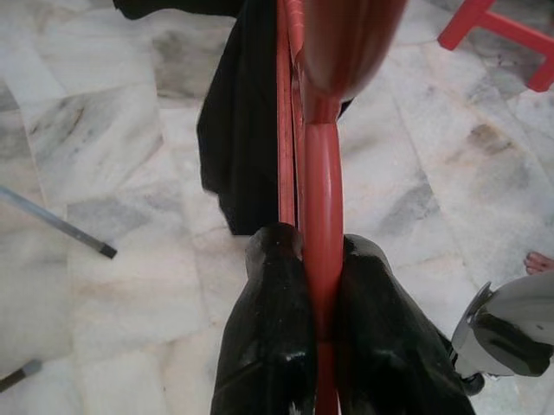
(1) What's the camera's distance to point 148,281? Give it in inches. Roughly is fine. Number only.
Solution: 30
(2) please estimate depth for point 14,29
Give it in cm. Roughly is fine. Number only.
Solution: 97
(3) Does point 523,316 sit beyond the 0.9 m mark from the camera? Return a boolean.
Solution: false
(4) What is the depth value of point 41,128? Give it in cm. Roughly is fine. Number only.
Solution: 87
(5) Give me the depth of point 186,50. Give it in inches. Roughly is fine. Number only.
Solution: 38
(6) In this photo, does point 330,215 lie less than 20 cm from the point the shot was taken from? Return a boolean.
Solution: true
